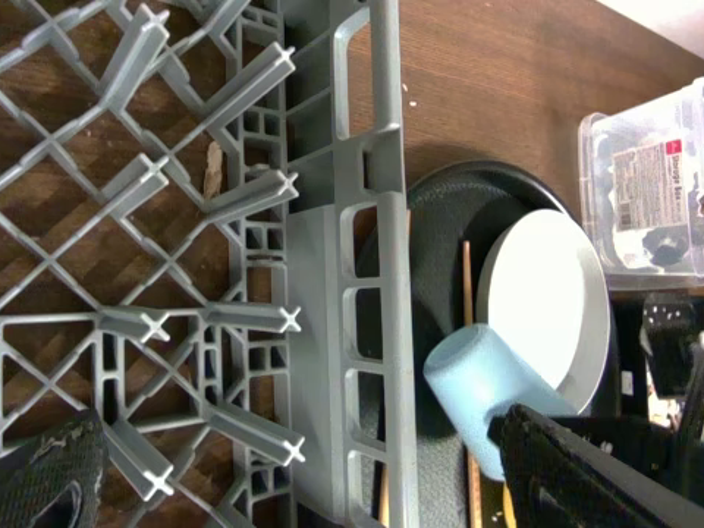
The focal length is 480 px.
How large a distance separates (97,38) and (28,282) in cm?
12.7

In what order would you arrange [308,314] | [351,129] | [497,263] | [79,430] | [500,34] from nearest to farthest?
1. [79,430]
2. [308,314]
3. [351,129]
4. [497,263]
5. [500,34]

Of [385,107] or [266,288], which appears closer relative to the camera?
[385,107]

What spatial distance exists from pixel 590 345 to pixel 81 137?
1.566ft

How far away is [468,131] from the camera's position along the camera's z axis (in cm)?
41.7

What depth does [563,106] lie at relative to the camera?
0.518 metres

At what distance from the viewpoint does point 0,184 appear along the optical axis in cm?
19.5

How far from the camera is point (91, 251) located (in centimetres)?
21.9

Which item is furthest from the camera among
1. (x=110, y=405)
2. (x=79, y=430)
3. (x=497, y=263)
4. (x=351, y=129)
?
(x=497, y=263)

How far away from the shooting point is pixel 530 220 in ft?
1.407

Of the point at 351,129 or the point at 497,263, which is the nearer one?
the point at 351,129

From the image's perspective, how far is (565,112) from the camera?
1.704 feet

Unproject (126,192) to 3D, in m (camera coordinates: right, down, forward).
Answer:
(-0.085, -0.027, 0.173)

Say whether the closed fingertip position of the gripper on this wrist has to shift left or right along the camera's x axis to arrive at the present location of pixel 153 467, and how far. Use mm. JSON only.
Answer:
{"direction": "left", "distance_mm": 58}

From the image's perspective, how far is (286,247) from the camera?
0.920ft

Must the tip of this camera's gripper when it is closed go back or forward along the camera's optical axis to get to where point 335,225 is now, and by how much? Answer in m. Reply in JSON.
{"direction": "forward", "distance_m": 0.151}

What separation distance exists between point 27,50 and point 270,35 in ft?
0.440

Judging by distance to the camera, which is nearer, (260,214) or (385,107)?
(385,107)

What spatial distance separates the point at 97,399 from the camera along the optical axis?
0.211 metres

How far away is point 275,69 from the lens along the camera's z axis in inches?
7.77

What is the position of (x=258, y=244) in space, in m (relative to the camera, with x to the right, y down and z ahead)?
(-0.055, -0.012, 0.277)

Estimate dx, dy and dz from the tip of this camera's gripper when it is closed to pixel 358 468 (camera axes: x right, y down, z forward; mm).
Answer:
(13, 68, 143)

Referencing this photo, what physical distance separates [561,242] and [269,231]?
0.310m

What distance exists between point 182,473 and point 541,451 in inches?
7.94

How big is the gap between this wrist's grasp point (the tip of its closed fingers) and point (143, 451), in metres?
0.109

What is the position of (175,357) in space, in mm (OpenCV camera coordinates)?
(-90, 47, 234)

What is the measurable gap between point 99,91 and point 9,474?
211 mm
